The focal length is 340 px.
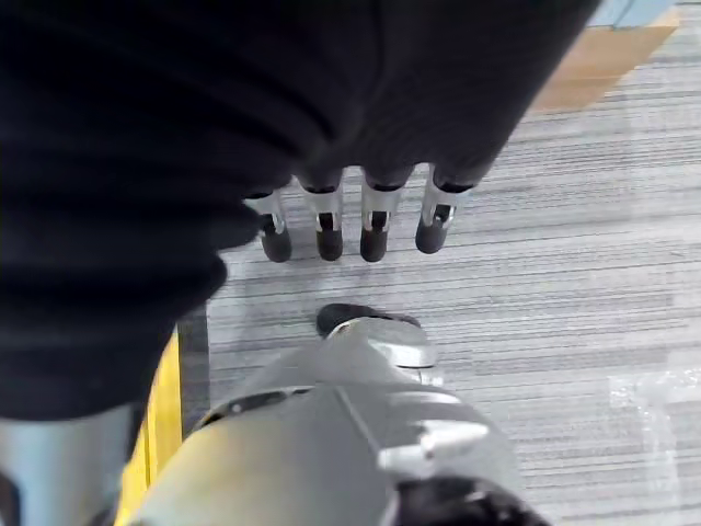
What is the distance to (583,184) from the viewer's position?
581mm

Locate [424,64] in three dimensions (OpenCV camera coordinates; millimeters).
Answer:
(17, -40, 65)

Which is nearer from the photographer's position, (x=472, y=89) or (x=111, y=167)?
(x=111, y=167)

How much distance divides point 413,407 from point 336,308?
450 mm

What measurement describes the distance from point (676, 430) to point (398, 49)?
31.14 inches

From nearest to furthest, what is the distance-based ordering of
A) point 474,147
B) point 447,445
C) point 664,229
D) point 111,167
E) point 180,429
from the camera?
point 111,167 → point 474,147 → point 447,445 → point 180,429 → point 664,229

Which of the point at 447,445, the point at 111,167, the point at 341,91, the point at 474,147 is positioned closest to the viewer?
the point at 111,167

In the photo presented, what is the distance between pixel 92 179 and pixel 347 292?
1.843 ft

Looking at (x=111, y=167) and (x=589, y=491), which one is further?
(x=589, y=491)

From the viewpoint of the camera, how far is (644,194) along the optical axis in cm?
57.3

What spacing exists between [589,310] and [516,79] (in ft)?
2.09

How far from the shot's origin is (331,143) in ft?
0.27

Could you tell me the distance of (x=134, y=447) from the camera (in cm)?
7.6

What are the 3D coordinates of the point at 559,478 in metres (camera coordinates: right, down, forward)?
(0.364, 0.321, 0.559)

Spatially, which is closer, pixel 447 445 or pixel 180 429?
pixel 447 445

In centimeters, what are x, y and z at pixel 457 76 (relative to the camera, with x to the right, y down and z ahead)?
(2.5, -4.1, 6.9)

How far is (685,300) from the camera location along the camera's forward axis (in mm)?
563

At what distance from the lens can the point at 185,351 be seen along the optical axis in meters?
0.58

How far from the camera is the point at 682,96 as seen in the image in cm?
58.2

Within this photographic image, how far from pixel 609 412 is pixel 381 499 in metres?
0.65

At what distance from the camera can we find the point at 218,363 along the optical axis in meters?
0.60

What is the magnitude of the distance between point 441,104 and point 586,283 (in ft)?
2.08

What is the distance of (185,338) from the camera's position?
58.8 centimetres
